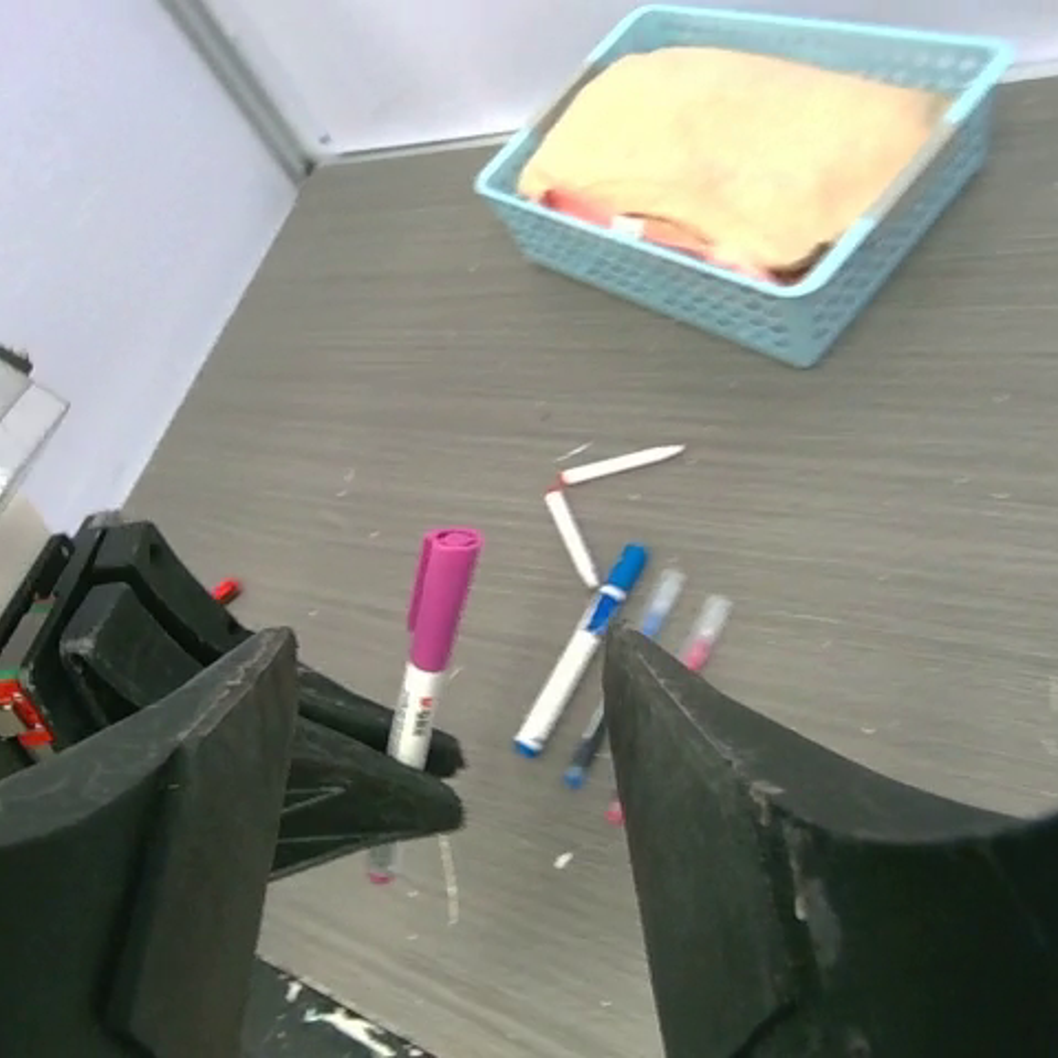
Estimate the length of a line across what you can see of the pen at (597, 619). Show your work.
True size ≈ 14.3 cm
Endpoints: (522, 753), (639, 546)
Apparent size = √((639 - 522)² + (753 - 546)²) = 238 px
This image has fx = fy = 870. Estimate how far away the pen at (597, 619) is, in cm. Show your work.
Distance from the camera = focal length × true size / apparent size = 870 × 14.3 / 238 = 52.3 cm
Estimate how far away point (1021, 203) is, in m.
0.542
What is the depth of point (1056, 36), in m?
0.580
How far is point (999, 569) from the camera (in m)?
0.445
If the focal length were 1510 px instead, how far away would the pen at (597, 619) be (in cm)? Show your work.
Distance from the camera = focal length × true size / apparent size = 1510 × 14.3 / 238 = 90.7 cm
